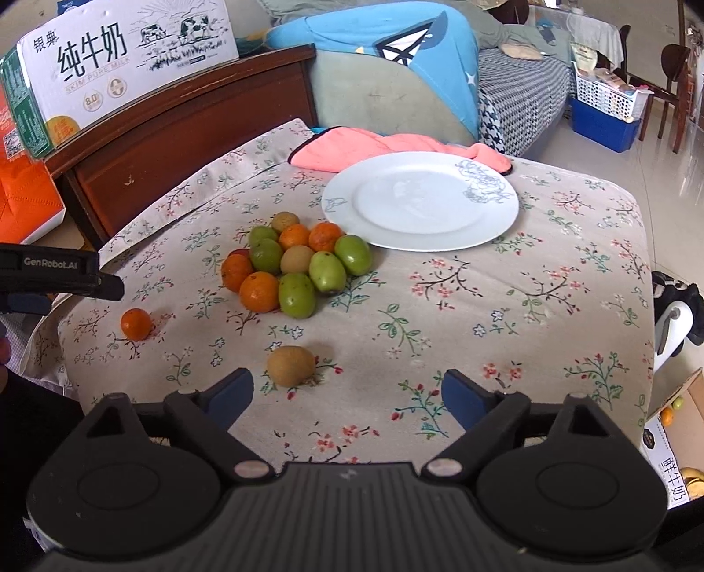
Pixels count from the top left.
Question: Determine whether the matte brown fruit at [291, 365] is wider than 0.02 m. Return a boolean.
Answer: true

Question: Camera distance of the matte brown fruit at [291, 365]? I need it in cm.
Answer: 19.5 cm

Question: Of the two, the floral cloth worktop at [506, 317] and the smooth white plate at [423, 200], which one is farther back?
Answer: the smooth white plate

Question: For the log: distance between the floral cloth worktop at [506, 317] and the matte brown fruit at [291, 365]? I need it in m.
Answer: 0.153 m

